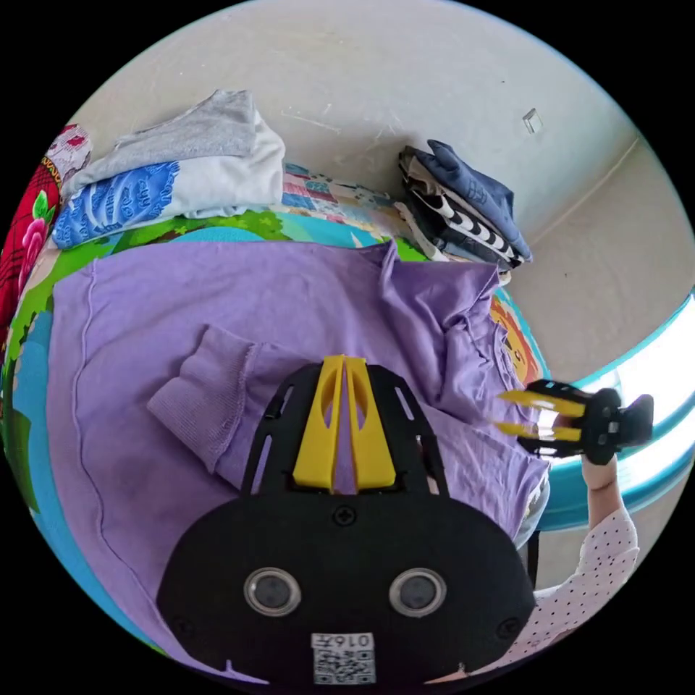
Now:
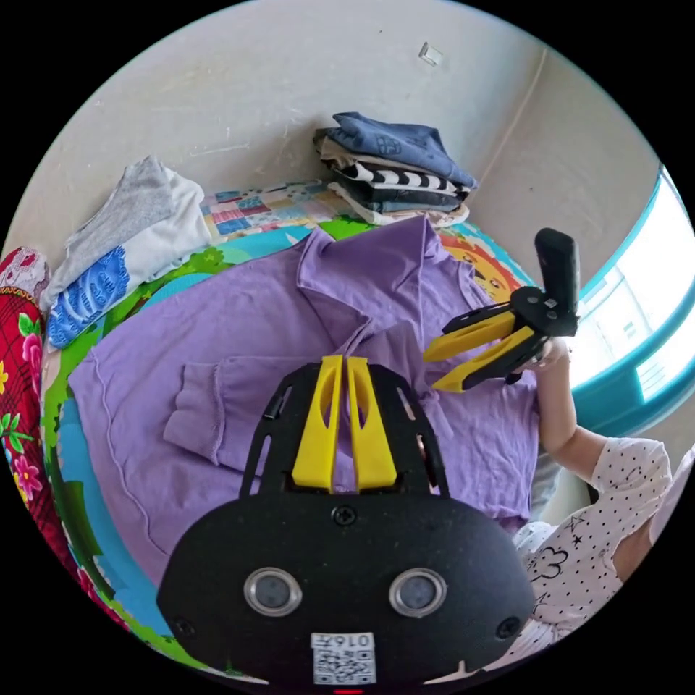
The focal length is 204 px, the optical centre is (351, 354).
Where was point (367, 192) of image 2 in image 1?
[438, 226]
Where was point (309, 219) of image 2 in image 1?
[373, 228]
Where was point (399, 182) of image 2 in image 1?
[472, 230]
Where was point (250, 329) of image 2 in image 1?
[298, 319]
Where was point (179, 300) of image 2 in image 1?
[221, 250]
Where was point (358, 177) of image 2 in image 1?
[440, 210]
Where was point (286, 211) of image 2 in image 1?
[352, 210]
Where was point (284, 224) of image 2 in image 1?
[350, 223]
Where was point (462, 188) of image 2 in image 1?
[518, 257]
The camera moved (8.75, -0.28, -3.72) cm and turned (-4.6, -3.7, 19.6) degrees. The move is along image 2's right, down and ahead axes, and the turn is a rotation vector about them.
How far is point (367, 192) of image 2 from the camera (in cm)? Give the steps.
In image 1: (438, 226)
Lens distortion: too large to triangulate
Estimated depth ≈ 47.7 cm
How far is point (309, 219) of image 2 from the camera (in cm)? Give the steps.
In image 1: (373, 228)
Lens distortion: too large to triangulate
Estimated depth ≈ 51.0 cm
